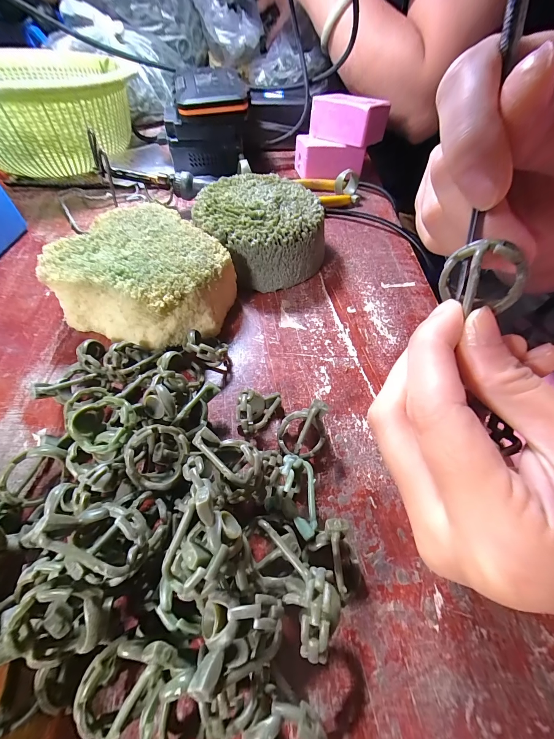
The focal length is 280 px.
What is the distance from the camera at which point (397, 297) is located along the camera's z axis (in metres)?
0.225

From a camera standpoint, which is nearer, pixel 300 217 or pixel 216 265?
pixel 216 265

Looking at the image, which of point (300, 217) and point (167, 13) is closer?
point (300, 217)

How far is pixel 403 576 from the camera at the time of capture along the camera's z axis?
0.124 m

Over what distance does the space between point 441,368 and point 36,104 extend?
14.46 inches

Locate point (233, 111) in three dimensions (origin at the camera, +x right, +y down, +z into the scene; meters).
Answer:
(-0.043, -0.254, 0.276)

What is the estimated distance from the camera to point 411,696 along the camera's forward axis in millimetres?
104

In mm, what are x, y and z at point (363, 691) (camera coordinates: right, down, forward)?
(32, 120, 104)

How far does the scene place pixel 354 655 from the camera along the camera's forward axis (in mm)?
110

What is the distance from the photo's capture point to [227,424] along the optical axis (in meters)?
0.162

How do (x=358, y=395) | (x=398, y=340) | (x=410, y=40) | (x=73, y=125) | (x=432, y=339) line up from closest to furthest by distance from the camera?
(x=432, y=339) < (x=358, y=395) < (x=398, y=340) < (x=73, y=125) < (x=410, y=40)

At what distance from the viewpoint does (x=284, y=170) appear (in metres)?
0.345

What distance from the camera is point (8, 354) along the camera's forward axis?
185mm

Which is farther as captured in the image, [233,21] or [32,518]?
[233,21]

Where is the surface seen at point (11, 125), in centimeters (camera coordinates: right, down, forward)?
(-23.0, -21.1, 24.3)

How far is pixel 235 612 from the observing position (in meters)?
0.090

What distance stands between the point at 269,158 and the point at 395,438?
15.85 inches

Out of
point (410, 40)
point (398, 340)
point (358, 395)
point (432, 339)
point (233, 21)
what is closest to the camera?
point (432, 339)

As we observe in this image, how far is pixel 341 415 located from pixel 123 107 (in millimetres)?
384

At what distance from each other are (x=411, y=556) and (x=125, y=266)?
219mm

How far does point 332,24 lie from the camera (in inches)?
12.72

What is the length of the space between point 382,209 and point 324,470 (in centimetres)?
29.0

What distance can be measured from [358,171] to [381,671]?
1.328 ft
